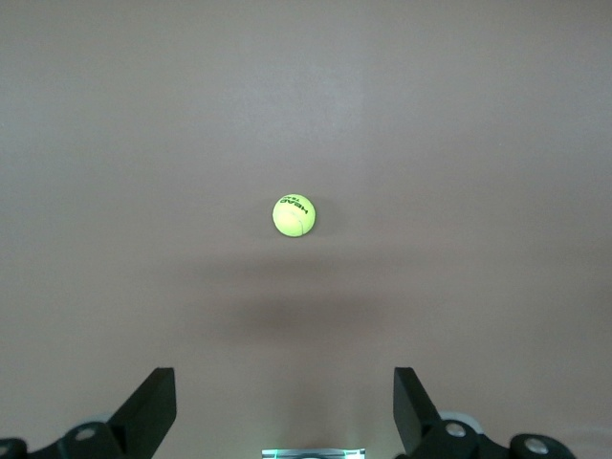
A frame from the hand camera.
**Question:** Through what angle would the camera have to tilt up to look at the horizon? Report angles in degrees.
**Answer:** 80°

